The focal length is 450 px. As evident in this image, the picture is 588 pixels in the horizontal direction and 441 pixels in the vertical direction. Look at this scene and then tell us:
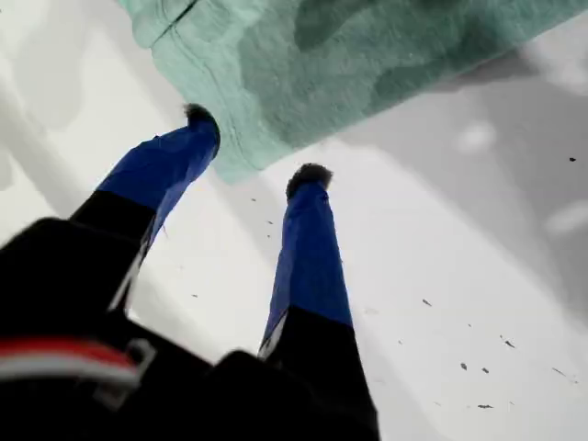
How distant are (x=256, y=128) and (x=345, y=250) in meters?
0.07

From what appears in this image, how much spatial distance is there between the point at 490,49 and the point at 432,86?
0.02 meters

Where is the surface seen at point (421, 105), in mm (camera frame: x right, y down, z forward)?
(46, -41, 162)

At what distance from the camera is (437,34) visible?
0.15 m

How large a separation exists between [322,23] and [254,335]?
21.4cm

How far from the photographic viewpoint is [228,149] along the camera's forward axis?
0.729 feet

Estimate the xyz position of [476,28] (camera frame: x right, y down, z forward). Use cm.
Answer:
(5.7, -5.9, 14.0)

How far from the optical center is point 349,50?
0.16m

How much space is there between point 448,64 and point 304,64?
55 millimetres

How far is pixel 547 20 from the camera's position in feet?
0.42

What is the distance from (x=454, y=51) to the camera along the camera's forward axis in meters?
0.15

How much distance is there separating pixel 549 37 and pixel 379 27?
5.2 centimetres

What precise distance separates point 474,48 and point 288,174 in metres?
0.10

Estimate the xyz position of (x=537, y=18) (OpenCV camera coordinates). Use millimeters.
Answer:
(70, -58, 129)

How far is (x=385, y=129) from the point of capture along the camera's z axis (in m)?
0.17

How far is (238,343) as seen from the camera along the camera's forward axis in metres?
0.33

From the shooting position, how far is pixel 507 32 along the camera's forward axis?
135mm

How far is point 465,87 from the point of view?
15.1cm
